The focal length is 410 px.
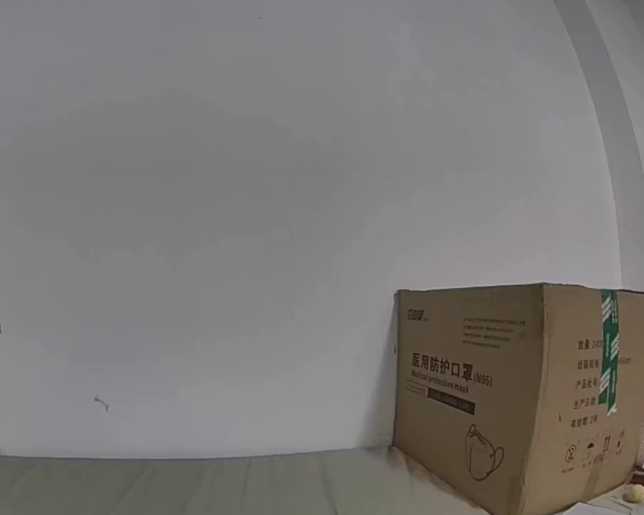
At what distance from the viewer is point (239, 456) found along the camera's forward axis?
42.70 inches

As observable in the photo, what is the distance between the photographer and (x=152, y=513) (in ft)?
2.182

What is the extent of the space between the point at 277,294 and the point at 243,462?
0.497 metres

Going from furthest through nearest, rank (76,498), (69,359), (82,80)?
1. (82,80)
2. (69,359)
3. (76,498)

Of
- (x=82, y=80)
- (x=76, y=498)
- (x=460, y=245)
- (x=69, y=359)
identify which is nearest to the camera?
(x=76, y=498)

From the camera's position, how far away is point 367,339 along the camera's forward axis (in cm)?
127.4

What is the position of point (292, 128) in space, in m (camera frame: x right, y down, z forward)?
(-0.074, -0.413, 1.277)

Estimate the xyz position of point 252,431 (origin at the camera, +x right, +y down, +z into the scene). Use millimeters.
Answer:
(-189, 510, 1111)

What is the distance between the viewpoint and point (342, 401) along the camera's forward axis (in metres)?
1.221

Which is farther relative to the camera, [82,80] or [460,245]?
[460,245]

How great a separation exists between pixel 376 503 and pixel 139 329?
78.2 cm

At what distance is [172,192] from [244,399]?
64.9cm

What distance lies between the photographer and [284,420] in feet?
3.769

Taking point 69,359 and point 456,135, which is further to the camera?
point 456,135

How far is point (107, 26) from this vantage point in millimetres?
1131

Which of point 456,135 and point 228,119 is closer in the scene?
point 228,119

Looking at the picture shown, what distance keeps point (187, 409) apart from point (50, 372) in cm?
42.3

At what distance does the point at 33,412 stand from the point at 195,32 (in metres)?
1.345

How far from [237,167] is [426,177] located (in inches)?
25.45

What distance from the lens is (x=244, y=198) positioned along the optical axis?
3.923 feet

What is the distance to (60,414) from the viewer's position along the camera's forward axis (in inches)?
36.25

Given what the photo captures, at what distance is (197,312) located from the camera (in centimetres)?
110.7

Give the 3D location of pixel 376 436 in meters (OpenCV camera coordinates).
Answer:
(0.202, 0.561, 1.245)
